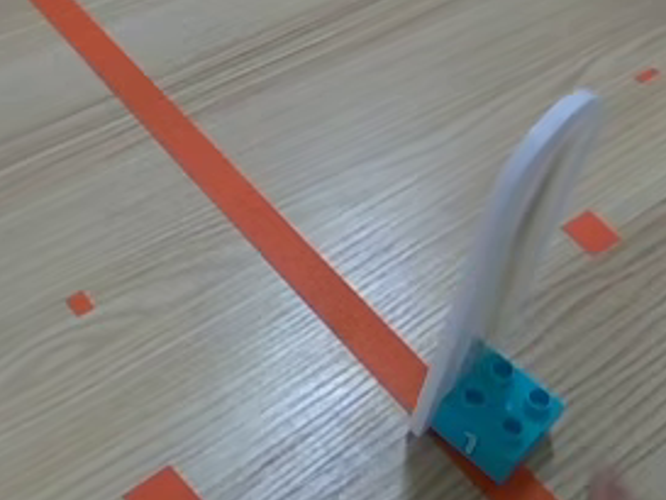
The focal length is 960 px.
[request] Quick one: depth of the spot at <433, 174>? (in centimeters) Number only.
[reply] 43.6
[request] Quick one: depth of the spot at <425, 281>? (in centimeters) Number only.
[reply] 39.5
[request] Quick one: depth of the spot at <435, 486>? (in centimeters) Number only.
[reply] 33.6
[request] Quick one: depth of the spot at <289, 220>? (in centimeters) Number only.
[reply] 40.9
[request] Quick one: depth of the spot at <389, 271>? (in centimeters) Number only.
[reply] 39.6
